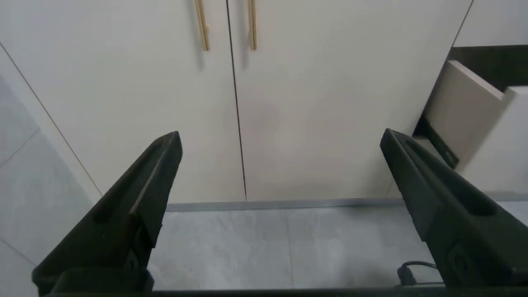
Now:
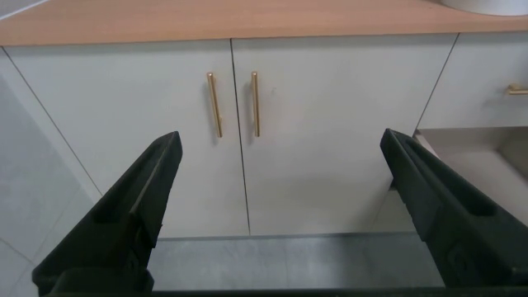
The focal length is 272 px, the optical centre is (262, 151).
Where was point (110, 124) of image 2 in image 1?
[68, 34]
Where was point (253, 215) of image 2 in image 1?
[250, 174]
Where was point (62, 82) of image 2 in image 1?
out of view
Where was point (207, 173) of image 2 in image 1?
[193, 111]
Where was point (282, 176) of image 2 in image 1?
[284, 117]
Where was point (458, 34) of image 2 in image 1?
out of view
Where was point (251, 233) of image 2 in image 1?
[248, 198]
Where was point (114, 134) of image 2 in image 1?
[74, 50]
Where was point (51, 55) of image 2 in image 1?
out of view
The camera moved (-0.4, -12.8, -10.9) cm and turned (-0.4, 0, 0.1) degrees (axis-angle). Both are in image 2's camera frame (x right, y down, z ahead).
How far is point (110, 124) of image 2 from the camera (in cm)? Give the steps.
Same point in image 1: (68, 34)
Lens distortion: small
Without the rotation = (68, 34) rotated by (0.4, 0, -0.1) degrees = (67, 32)
Disparity in y = 32 - 124 = -92 px
Pixels from centre = 32 - 151 = -119 px
Depth = (focal length * move down - pixels from centre * move ahead) / disparity = (272 * (-12.8) - (-119) * (-10.9)) / (-92) = (-3481.6 - 1297.1) / (-92) = -4778.7 / (-92) = 51.9 cm
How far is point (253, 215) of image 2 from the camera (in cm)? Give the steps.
Same point in image 1: (250, 174)
Lens distortion: small
Without the rotation = (250, 174) rotated by (0.4, 0, -0.1) degrees = (250, 172)
Disparity in y = 172 - 215 = -43 px
Pixels from centre = 172 - 151 = 21 px
Depth = (focal length * move down - pixels from centre * move ahead) / disparity = (272 * (-12.8) - 21 * (-10.9)) / (-43) = (-3481.6 - (-228.9)) / (-43) = -3252.7 / (-43) = 75.6 cm
